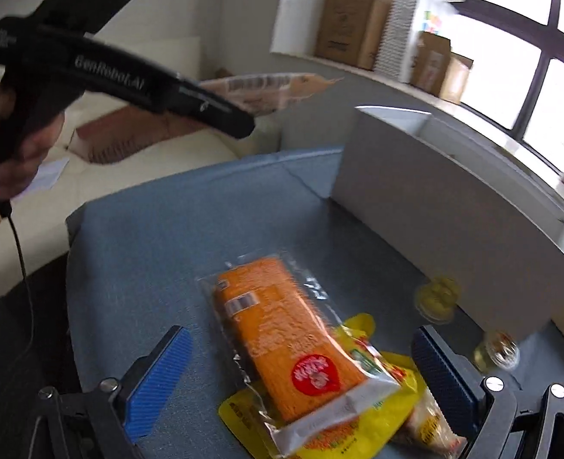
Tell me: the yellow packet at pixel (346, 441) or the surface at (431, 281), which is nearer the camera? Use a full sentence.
For the yellow packet at pixel (346, 441) versus the surface at (431, 281), closer to the camera is the yellow packet at pixel (346, 441).

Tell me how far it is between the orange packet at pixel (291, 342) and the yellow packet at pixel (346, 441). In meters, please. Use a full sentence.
The actual distance between the orange packet at pixel (291, 342) and the yellow packet at pixel (346, 441) is close to 0.073 m.

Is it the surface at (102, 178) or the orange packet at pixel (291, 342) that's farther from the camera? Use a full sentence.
Of the surface at (102, 178) and the orange packet at pixel (291, 342), the more remote from the camera is the surface at (102, 178).

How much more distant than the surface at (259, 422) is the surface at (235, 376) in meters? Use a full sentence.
The range offset of the surface at (235, 376) beyond the surface at (259, 422) is 0.029 m.

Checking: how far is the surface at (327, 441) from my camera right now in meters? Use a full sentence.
The z-distance from the camera to the surface at (327, 441) is 0.115 m.

